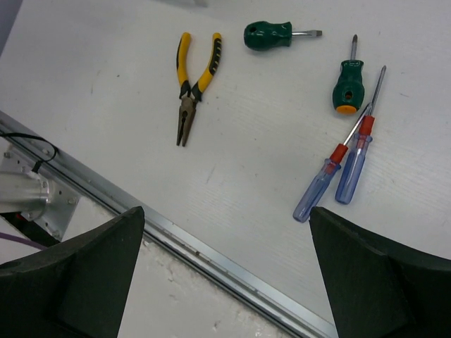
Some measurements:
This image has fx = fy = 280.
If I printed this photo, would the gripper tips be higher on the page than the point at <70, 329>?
yes

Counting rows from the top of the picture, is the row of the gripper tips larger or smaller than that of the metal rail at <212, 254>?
smaller

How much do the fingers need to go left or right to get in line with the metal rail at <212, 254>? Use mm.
left 19

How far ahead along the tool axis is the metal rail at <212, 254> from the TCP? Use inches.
3.2

